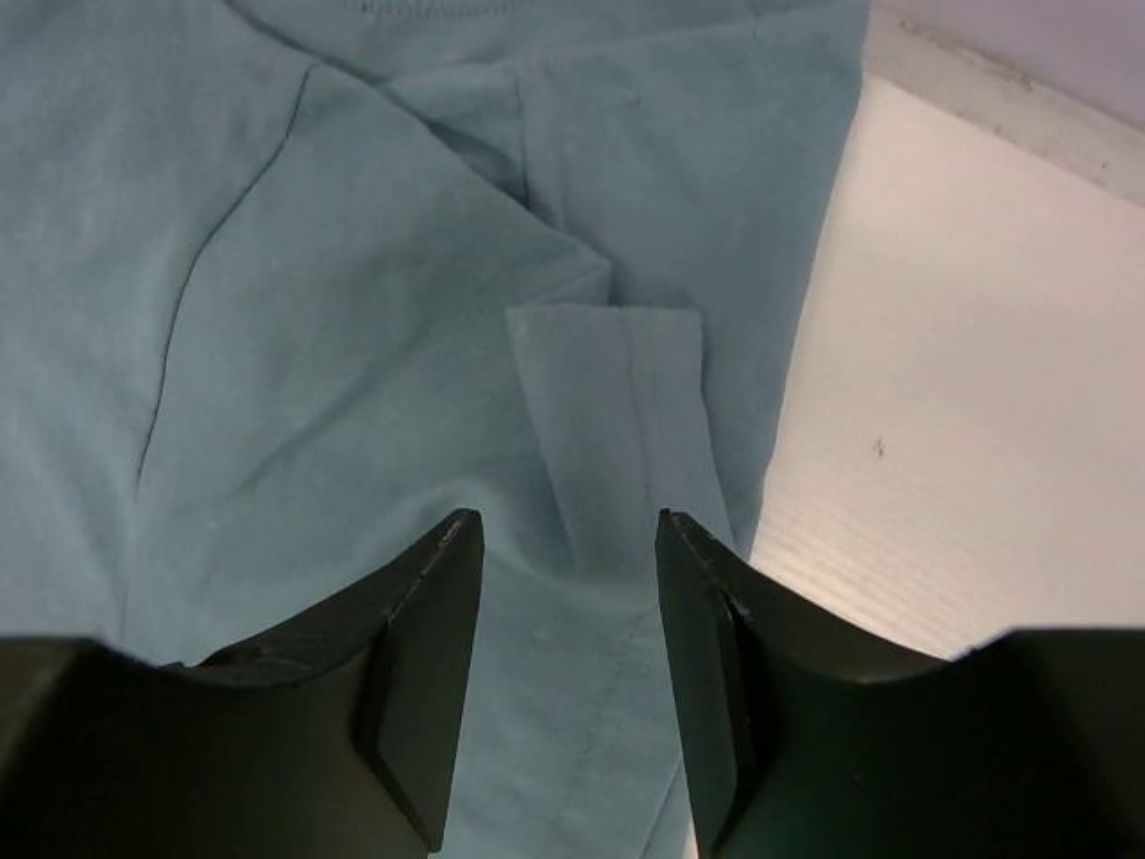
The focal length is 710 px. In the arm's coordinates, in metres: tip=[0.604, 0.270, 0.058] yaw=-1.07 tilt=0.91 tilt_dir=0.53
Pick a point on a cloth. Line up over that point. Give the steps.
Cloth: pixel (360, 269)
Going straight down, the gripper lands at: (572, 514)
Error right in the image ≈ -0.060 m
Error up in the image ≈ 0.068 m
Image right, in the arm's axes = (cos(yaw), sin(yaw)) = (cos(-1.07), sin(-1.07)) = (0.480, -0.877)
Image up, in the arm's axes = (-sin(yaw), cos(yaw)) = (0.877, 0.480)
Move = error right × image right + error up × image up = -0.060 × (0.480, -0.877) + 0.068 × (0.877, 0.480) = (0.031, 0.085) m
Target = tip + move = (0.604, 0.270) + (0.031, 0.085) = (0.635, 0.355) m
Distance to move = √(0.031² + 0.085²) = 0.090 m
Already lined up (within 0.02 m)? 0.090 ≥ 0.02, so no
